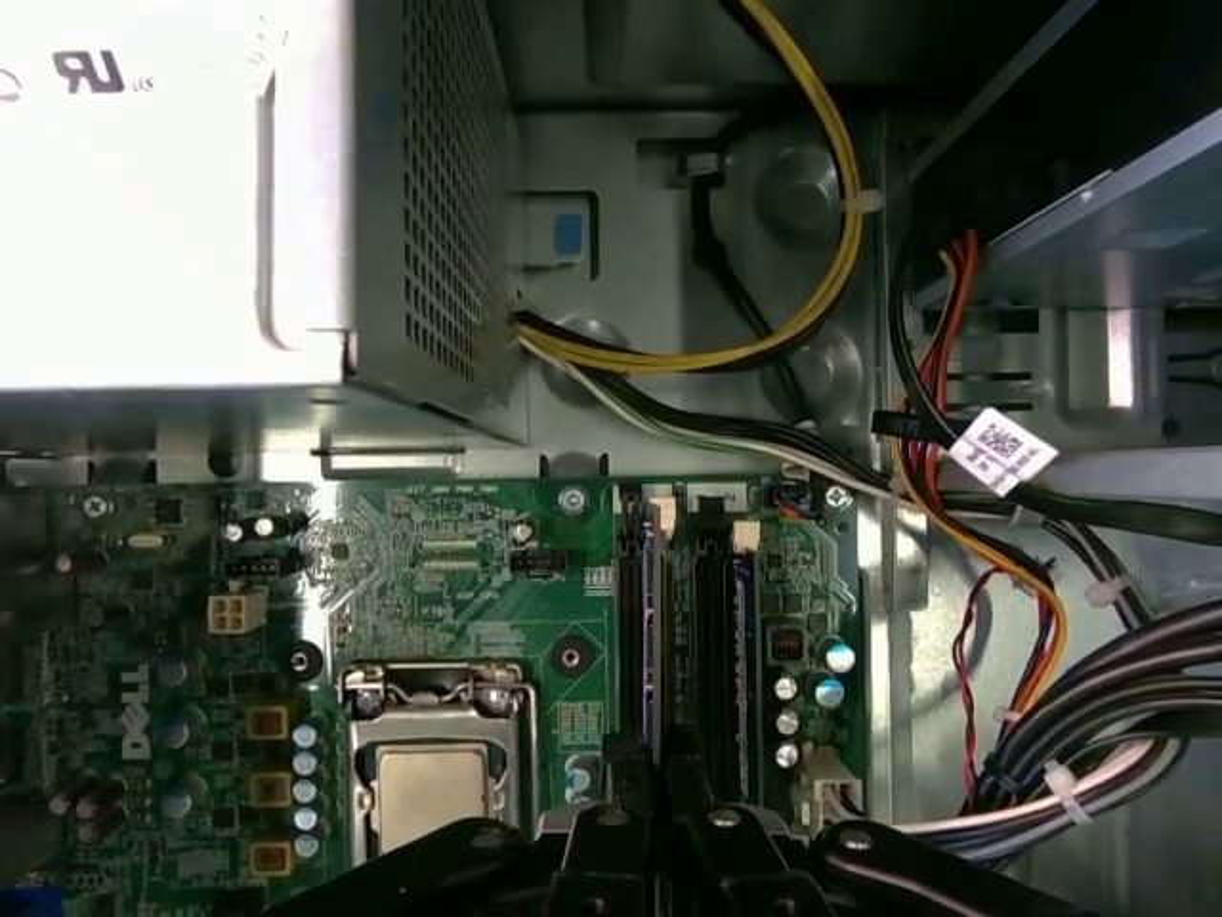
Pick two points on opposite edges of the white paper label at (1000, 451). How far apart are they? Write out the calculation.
Actual span ~ 1.3 cm
Edge pixels: (969, 427), (1032, 476)
Apparent span = sqrt((1032 - 969)**2 + (476 - 427)**2) = 80 px
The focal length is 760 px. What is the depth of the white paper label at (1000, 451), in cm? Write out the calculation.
Distance from the camera = focal length * actual span / apparent span = 760 * 1.3 / 80 = 12.3 cm
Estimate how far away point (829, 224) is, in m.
0.22
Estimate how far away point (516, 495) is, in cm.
20.9
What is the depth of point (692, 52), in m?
0.19
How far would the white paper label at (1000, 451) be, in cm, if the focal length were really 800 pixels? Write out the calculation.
Distance from the camera = focal length * actual span / apparent span = 800 * 1.3 / 80 = 13.0 cm
